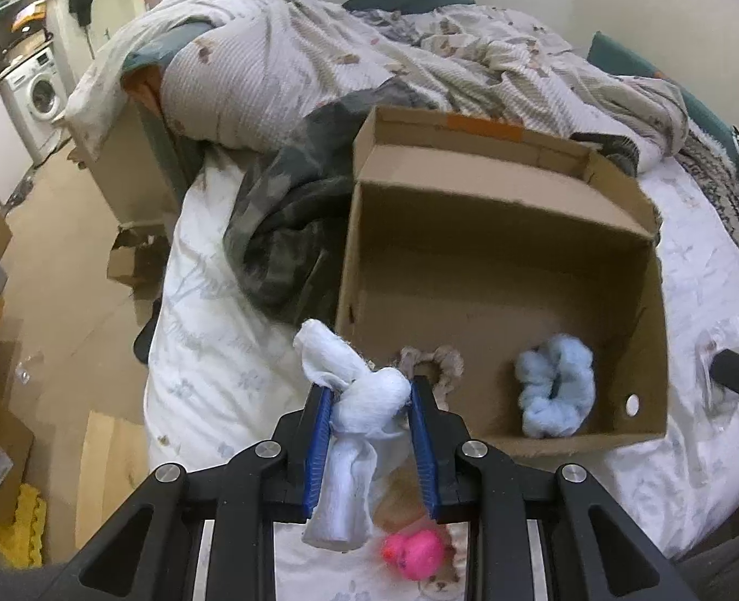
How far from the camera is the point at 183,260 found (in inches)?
14.77

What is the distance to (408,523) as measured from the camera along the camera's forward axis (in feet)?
0.754

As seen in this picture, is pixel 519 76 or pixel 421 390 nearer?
pixel 421 390

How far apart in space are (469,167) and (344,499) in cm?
31.3

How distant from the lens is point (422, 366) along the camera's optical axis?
30.2cm

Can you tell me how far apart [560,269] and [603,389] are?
0.140 meters

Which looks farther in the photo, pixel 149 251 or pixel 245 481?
pixel 149 251

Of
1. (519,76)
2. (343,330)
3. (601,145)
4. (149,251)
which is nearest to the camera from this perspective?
(343,330)

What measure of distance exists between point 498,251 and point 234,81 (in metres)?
0.396

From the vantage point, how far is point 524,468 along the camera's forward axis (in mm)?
72

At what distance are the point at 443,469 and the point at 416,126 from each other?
388mm

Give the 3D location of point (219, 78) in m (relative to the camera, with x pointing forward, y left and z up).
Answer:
(0.346, 0.202, 0.296)

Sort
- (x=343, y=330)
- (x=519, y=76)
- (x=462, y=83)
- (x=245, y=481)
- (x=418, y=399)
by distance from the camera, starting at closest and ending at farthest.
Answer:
1. (x=245, y=481)
2. (x=418, y=399)
3. (x=343, y=330)
4. (x=519, y=76)
5. (x=462, y=83)

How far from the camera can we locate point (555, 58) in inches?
26.40

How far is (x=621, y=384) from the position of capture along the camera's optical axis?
26.3 centimetres

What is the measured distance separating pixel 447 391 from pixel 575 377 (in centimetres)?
11.8

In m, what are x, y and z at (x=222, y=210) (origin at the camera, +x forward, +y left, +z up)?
(0.413, 0.198, 0.120)

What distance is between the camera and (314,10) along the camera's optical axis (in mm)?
539

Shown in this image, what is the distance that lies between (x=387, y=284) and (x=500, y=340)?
0.409 feet

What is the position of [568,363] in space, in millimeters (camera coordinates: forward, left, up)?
(251, -171, -55)

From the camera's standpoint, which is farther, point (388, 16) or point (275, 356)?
point (388, 16)

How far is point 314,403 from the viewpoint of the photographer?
104 millimetres

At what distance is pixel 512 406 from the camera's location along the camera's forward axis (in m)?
0.287
